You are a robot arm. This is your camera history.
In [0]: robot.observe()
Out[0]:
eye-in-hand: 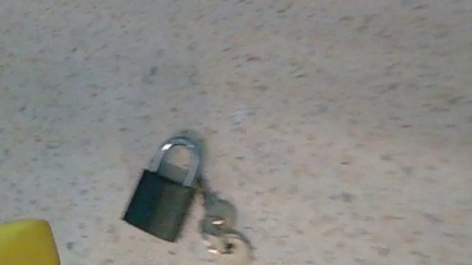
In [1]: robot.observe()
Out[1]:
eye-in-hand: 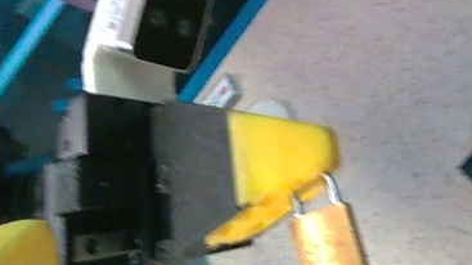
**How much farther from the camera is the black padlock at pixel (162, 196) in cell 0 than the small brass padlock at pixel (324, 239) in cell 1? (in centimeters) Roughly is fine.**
7 cm

